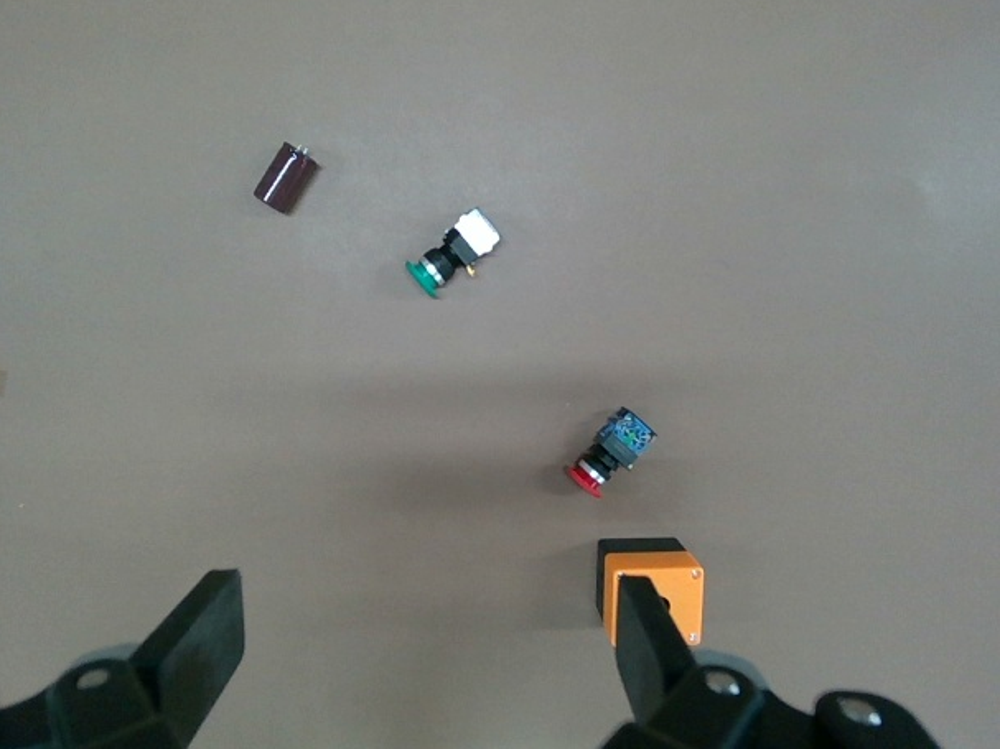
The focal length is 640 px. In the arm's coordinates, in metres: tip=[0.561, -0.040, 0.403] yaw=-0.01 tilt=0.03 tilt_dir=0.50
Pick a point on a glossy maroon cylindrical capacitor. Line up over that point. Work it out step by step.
Glossy maroon cylindrical capacitor: pixel (292, 168)
Going straight down, the gripper lands at: (449, 377)
Gap right in the picture ≈ -0.124 m
Gap up in the picture ≈ 0.177 m
Picture right, in the arm's axes = (cos(yaw), sin(yaw)) = (cos(-0.01), sin(-0.01)) = (1.000, -0.010)
Picture up, in the arm's axes = (-sin(yaw), cos(yaw)) = (0.010, 1.000)
Move = gap right × picture right + gap up × picture up = -0.124 × (1.000, -0.010) + 0.177 × (0.010, 1.000) = (-0.122, 0.178) m
Target = tip + move = (0.561, -0.040) + (-0.122, 0.178) = (0.439, 0.138) m
Length of the move = √((-0.122)² + 0.178²) = 0.216 m
Lined up before the move (within 0.02 m)? 0.216 ≥ 0.02, so no
